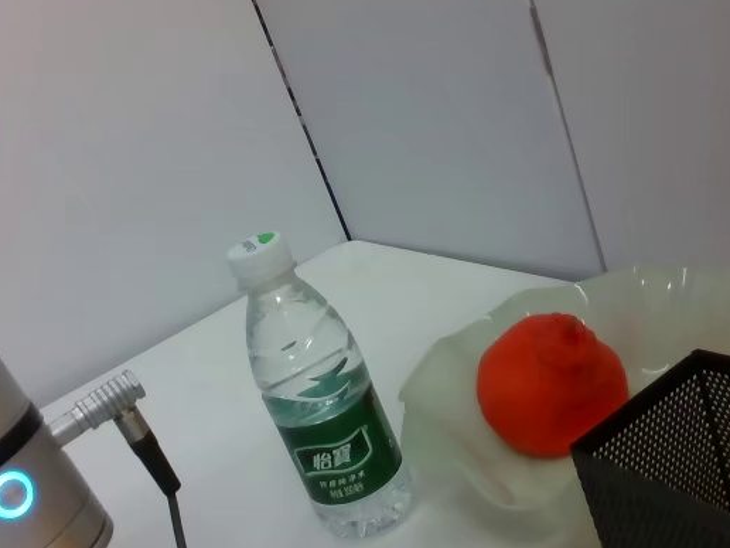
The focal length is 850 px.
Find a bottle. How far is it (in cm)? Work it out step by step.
Pixel: (323, 392)
Edge pixels: (255, 240), (376, 533)
Span in pixels = √((376 - 255)² + (533 - 240)²) = 317 px
True span ≈ 17.8 cm
Depth = focal length · true span / span in pixels = 850 · 17.8 / 317 = 47.7 cm
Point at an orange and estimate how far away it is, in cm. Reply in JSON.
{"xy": [549, 381], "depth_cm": 47.0}
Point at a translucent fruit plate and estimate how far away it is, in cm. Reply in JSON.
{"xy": [678, 302], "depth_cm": 51.7}
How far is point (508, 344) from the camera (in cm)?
50.0
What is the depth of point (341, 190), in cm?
96.7
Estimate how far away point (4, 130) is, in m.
0.824
